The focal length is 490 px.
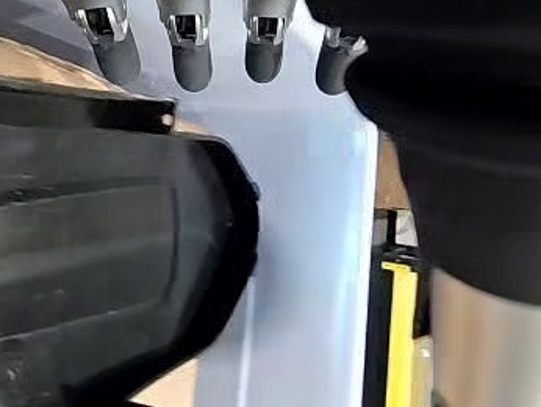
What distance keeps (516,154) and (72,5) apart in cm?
11.0

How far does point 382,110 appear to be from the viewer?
67 millimetres

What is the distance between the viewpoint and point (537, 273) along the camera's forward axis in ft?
0.208

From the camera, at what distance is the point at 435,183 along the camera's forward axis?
6.6 cm

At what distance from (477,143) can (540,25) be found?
0.044ft

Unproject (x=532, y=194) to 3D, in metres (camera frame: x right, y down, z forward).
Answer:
(0.029, -0.001, 0.058)

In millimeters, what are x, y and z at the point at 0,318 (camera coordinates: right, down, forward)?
(-88, 38, 154)

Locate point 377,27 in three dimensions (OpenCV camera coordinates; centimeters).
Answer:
(1.3, -2.2, 6.1)

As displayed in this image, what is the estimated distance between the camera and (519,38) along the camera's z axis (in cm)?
5.1

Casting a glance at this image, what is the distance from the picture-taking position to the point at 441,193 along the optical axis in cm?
6.6

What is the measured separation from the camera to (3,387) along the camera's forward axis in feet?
0.500

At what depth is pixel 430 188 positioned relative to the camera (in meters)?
0.067

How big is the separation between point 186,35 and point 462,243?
11.4 cm

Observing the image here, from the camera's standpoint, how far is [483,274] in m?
0.068

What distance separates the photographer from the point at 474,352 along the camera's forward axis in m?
0.074
